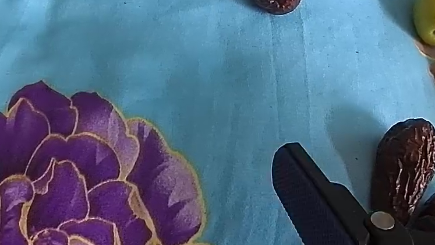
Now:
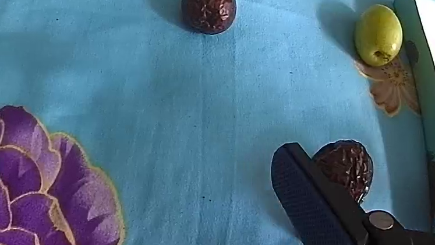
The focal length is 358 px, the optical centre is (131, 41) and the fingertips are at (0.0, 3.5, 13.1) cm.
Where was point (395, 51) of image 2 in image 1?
out of view
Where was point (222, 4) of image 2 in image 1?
out of view
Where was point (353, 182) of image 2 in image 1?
[425, 160]
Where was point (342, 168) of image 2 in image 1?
[415, 147]
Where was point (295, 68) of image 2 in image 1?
[361, 48]
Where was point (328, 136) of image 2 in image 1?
[395, 115]
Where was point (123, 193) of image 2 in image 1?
[204, 177]
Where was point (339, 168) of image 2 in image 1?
[412, 146]
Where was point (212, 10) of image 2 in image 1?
out of view
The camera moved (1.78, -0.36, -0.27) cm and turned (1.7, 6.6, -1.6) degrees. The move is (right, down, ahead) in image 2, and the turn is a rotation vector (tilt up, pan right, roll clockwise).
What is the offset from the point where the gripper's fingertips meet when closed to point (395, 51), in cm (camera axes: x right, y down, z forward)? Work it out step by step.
Match in image 1: out of view, so can't triangulate
Depth ≈ 20.4 cm
Right of the camera ≈ 18.7 cm
Down from the camera ≈ 0.7 cm
From the fingertips = (right, down, depth) - fingertips = (18.7, 0.7, 20.4) - (0.0, 3.5, 13.1) = (18.7, -2.8, 7.3) cm
Between the fingers? no
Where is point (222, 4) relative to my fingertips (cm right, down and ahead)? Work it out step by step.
Match in image 1: out of view, so can't triangulate
Depth ≈ 20.9 cm
Right of the camera = (x - centre x) · depth / focal length = (222 - 131) · 20.9 / 358 = 5.3 cm
Down from the camera = (y - centre y) · depth / focal length = (4 - 41) · 20.9 / 358 = -2.2 cm
From the fingertips = (right, down, depth) - fingertips = (5.3, -2.2, 20.9) - (0.0, 3.5, 13.1) = (5.3, -5.7, 7.8) cm
Between the fingers? no
